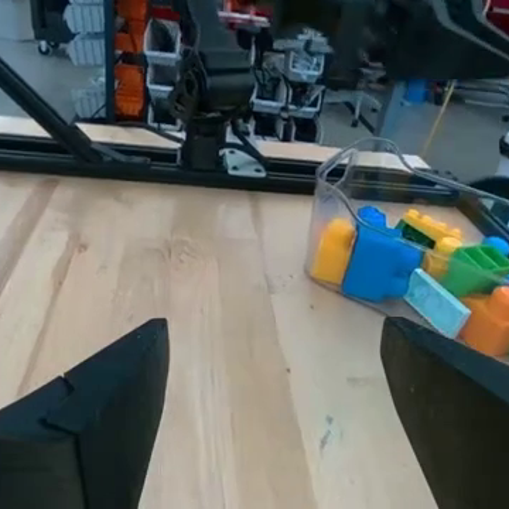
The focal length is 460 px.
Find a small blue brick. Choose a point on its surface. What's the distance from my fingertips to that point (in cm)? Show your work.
Where the fingertips would meet: pixel (274, 333), depth ≈ 10.9 cm
Small blue brick: pixel (436, 304), depth ≈ 40.7 cm
Forward = object depth - fingertip depth = 40.7 - 10.9 = 29.8 cm
Right of the fingertips ≈ 17.4 cm
Down from the fingertips ≈ 2.5 cm
Distance = √(forward² + right² + down²) = √(29.8² + 17.4² + 2.5²) = 34.6 cm
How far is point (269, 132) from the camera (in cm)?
218.3
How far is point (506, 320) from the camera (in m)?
0.371
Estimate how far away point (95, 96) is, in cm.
250.9
